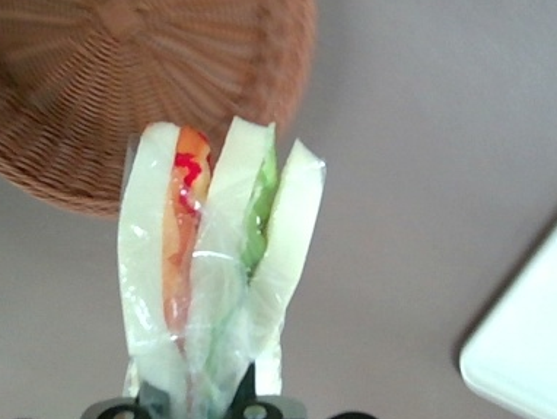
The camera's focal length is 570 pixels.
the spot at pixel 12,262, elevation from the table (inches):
0.0
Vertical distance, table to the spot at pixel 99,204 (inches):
2.1
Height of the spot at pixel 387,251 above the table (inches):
0.0
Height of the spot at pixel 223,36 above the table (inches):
0.6
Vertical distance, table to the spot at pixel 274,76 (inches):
1.8
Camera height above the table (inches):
17.5
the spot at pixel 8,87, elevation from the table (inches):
0.6
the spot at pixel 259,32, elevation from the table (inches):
0.7
